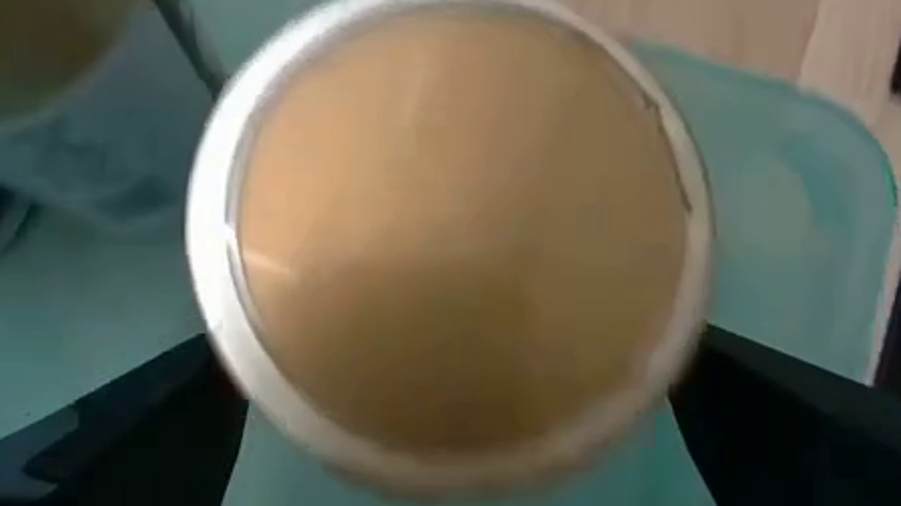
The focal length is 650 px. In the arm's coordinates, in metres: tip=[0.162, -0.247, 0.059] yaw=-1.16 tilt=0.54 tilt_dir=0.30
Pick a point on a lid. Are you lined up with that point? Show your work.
Lid: pixel (454, 241)
Going straight down, the gripper lands at: (449, 351)
Offset right in the image ≈ -0.005 m
Offset up in the image ≈ 0.012 m
Image right, in the arm's axes = (cos(yaw), sin(yaw)) = (cos(-1.16), sin(-1.16)) = (0.399, -0.917)
Image up, in the arm's axes = (-sin(yaw), cos(yaw)) = (0.917, 0.399)
Move = offset right × image right + offset up × image up = -0.005 × (0.399, -0.917) + 0.012 × (0.917, 0.399) = (0.009, 0.009) m
Target = tip + move = (0.162, -0.247) + (0.009, 0.009) = (0.171, -0.238) m
Length of the move = √(0.009² + 0.009²) = 0.013 m
Lined up (within 0.02 m)? 0.013 < 0.02, so yes
